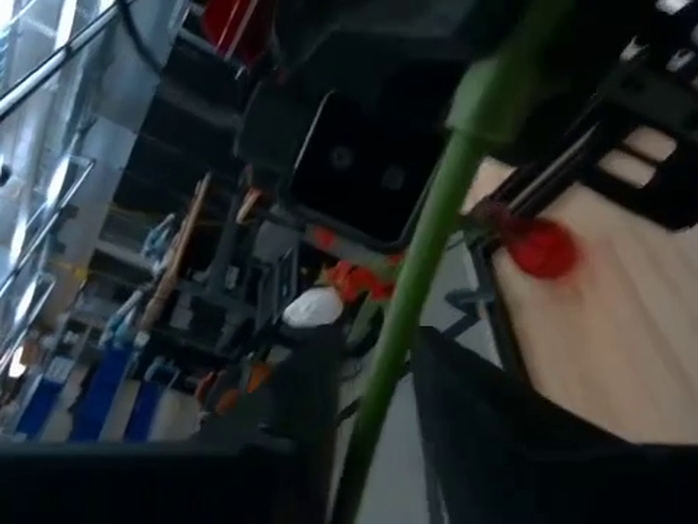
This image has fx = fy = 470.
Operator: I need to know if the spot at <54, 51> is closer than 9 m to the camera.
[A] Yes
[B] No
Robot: A
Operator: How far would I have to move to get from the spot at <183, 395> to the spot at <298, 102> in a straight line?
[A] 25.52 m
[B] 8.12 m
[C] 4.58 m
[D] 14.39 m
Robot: C
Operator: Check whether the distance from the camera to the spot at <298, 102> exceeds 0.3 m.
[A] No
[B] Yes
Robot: A
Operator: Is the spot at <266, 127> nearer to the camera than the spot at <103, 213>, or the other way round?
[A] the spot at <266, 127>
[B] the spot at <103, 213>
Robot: A
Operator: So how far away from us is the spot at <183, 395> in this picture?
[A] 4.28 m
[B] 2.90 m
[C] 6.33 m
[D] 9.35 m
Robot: A
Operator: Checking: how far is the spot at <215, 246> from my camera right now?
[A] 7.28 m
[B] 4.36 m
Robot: B
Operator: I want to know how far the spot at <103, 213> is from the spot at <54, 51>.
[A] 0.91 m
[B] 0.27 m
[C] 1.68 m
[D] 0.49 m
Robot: C
